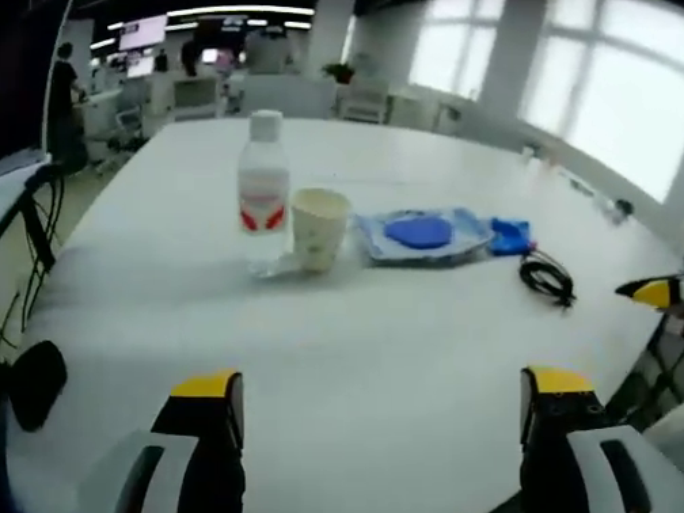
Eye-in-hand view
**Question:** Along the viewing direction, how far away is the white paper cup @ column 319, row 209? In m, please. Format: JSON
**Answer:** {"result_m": 0.310}

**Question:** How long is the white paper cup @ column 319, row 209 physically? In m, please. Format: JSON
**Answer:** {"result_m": 0.098}

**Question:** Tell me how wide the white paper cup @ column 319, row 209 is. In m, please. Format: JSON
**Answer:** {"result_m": 0.056}

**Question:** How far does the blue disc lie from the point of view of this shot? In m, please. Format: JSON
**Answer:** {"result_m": 0.431}

